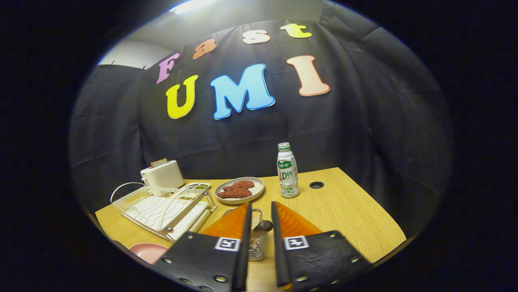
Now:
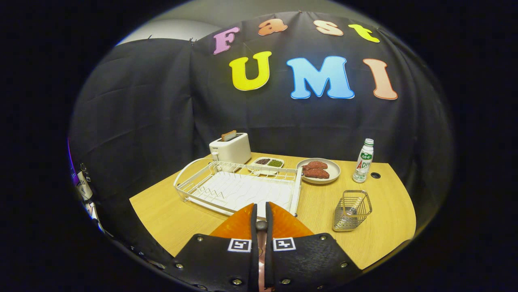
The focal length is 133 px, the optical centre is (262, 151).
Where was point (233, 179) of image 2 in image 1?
[157, 201]
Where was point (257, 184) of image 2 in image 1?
[172, 205]
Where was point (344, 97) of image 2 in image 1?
[264, 106]
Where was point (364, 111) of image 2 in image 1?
[291, 115]
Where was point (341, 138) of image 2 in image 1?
[270, 151]
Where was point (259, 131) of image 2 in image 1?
[190, 158]
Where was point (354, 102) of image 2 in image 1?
[277, 108]
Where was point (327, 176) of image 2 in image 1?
[248, 195]
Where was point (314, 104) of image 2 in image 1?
[236, 120]
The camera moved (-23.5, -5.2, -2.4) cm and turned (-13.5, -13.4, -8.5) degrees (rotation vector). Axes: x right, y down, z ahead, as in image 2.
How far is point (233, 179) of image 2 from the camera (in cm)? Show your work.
Match in image 1: (157, 201)
Lens distortion: too large to triangulate
Depth ~ 56.0 cm
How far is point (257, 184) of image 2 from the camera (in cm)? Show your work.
Match in image 1: (172, 205)
Lens distortion: too large to triangulate
Depth ~ 51.5 cm
